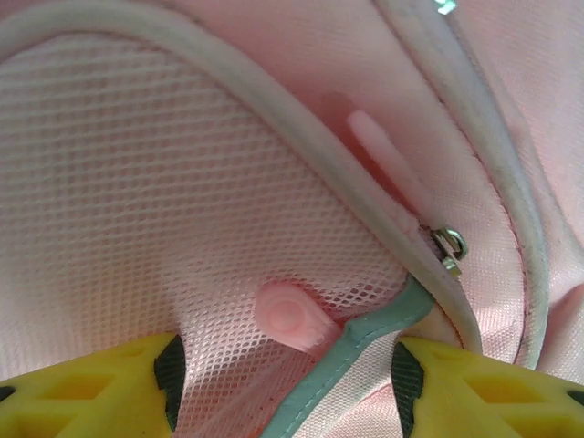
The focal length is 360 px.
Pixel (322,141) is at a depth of 6.9 centimetres.
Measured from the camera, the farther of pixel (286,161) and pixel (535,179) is pixel (535,179).
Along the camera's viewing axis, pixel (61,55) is 6.1 centimetres out.
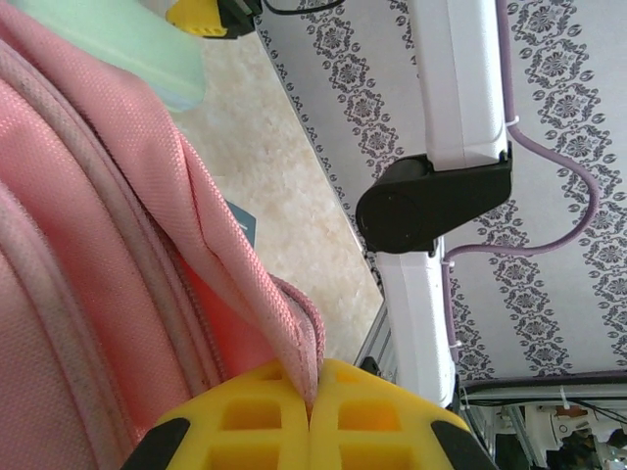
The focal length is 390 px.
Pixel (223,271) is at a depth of 9.0 centimetres.
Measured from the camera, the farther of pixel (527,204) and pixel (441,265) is pixel (527,204).
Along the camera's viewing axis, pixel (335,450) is 5.6 centimetres out.
